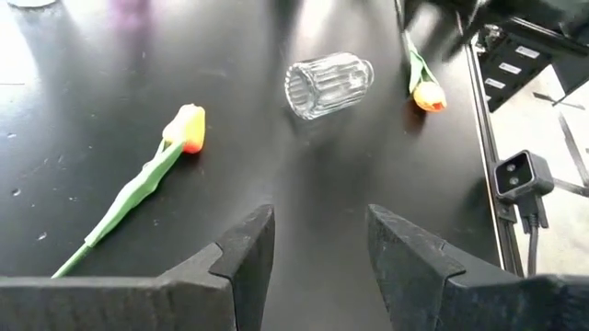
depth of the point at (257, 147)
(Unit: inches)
12.0 inches

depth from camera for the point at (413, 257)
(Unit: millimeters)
70 millimeters

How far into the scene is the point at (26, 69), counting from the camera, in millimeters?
288 millimeters

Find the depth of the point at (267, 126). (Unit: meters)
0.322 meters

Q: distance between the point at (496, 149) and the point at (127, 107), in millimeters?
446 millimeters

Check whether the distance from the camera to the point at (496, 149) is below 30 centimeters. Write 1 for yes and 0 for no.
0

